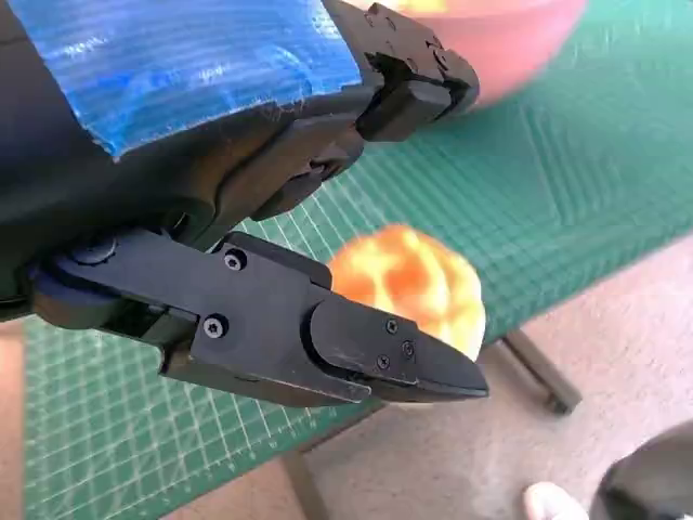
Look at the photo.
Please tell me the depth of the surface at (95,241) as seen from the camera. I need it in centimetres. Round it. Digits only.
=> 6
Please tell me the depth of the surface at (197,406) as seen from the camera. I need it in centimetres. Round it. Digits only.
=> 20
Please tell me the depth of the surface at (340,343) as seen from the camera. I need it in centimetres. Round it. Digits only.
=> 8
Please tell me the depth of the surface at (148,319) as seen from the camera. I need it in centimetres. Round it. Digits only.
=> 7
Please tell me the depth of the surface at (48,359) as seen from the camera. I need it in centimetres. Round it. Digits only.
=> 22
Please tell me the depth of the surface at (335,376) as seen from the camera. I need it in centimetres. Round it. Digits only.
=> 8
